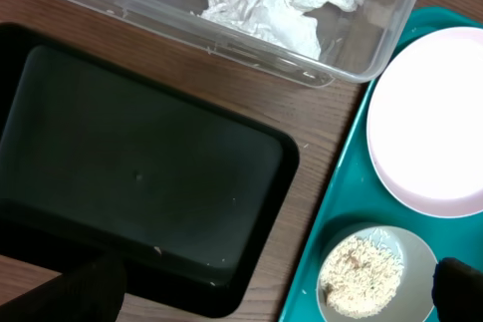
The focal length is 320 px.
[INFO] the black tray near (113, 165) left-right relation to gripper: Left
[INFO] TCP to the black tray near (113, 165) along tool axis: 201 millimetres
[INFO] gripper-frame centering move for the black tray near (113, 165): Left by 161 millimetres, down by 73 millimetres
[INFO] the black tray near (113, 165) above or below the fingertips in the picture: Above
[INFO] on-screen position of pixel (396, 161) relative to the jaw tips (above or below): Above
